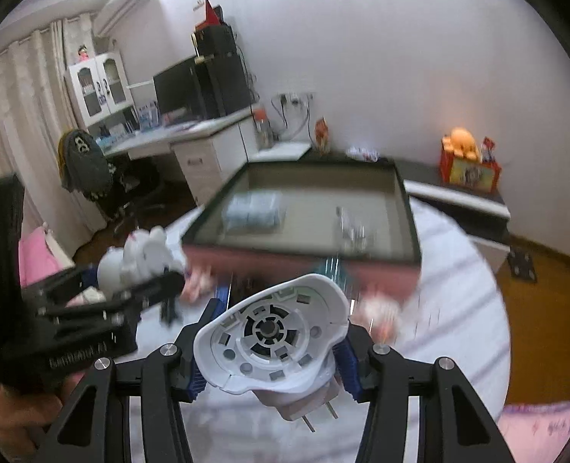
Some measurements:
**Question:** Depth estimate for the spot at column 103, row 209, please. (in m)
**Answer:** about 1.57 m

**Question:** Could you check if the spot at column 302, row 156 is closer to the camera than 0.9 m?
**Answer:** no

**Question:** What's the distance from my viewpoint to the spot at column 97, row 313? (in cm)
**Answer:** about 9 cm

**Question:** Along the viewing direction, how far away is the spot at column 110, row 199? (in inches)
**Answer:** about 59 in

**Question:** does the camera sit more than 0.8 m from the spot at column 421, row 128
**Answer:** yes

